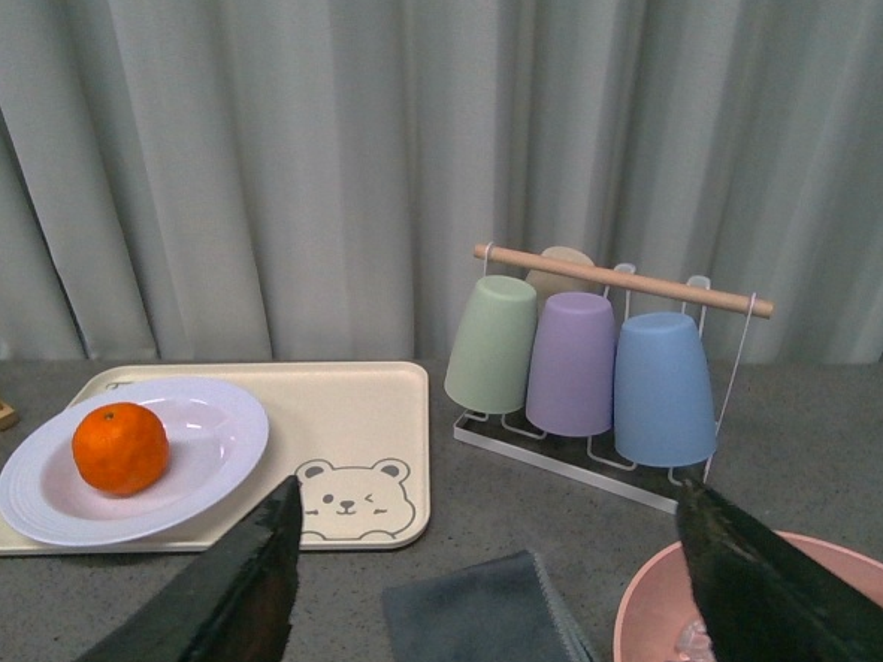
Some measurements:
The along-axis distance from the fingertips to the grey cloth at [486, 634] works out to 17.4 cm.
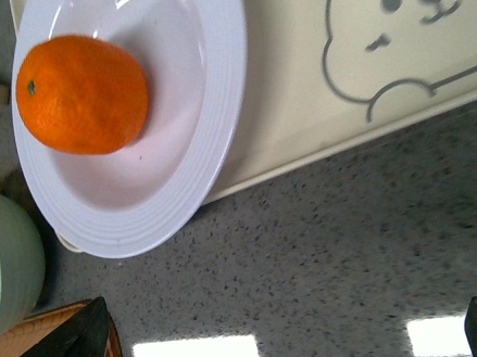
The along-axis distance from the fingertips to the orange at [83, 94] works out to 16.6 cm.
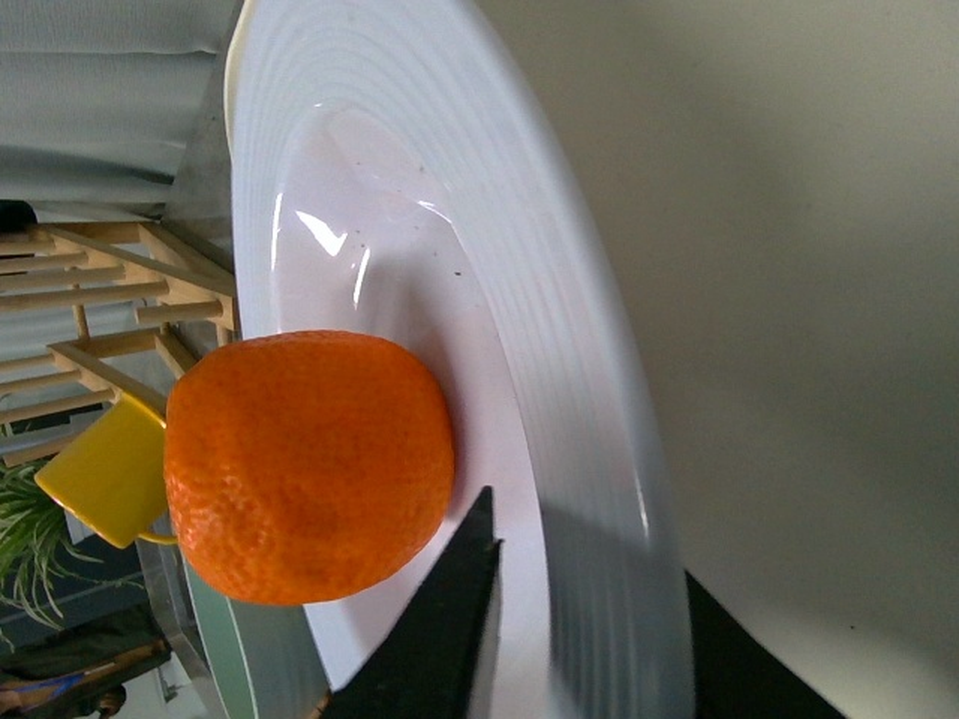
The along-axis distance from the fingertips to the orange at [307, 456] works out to 2.4 cm.
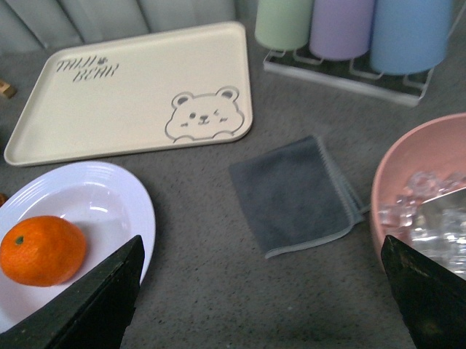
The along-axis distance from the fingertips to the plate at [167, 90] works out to 40.0 cm.
